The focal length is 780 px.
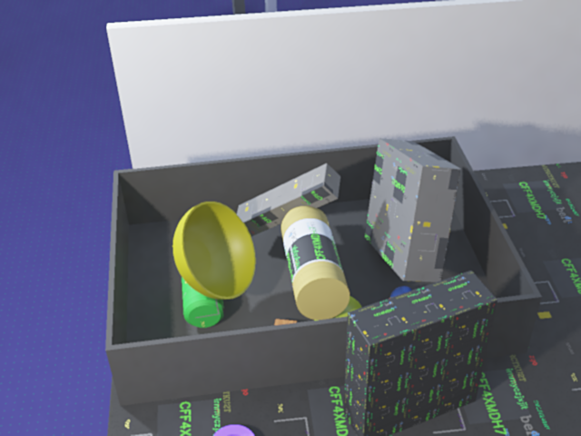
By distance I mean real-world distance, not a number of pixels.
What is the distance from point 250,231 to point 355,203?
0.764 feet

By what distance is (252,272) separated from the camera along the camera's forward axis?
1.208m

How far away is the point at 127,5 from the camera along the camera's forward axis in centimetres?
412.9

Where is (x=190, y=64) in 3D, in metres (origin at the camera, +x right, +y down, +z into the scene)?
(-0.199, -0.305, 1.550)

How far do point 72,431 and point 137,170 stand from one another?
107.9 centimetres

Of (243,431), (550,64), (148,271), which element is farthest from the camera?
(550,64)

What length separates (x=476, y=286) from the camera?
985mm

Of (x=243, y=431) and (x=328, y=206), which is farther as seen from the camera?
(x=328, y=206)

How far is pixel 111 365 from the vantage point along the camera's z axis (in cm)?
104.9

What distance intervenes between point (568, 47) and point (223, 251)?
2.903 feet

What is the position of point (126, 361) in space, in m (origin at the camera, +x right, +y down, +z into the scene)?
(-0.220, 0.192, 1.048)

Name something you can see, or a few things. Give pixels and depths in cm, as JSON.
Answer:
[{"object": "box", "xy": [417, 354], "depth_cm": 96.7}, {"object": "bowl", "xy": [214, 251], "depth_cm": 123.0}]

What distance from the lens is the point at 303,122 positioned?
1668mm

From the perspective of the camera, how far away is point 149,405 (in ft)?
3.628

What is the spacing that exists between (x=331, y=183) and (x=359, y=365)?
1.117 feet

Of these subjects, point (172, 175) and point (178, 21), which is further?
point (178, 21)

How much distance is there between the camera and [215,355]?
1.067 meters

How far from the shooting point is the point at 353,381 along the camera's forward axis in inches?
39.73
